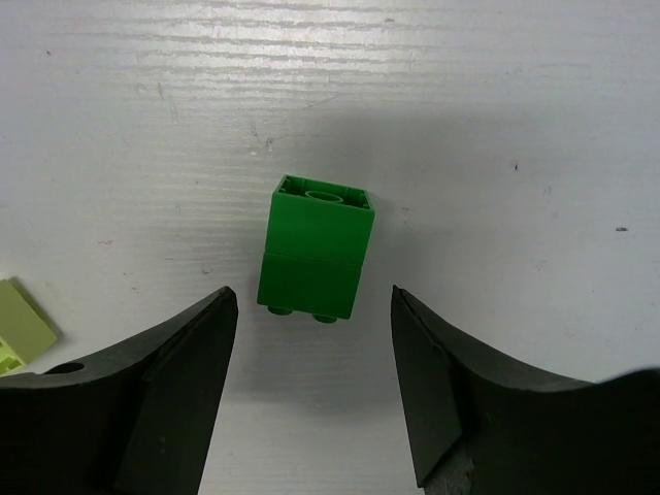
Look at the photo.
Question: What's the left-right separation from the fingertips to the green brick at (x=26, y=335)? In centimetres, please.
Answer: left by 11.2cm

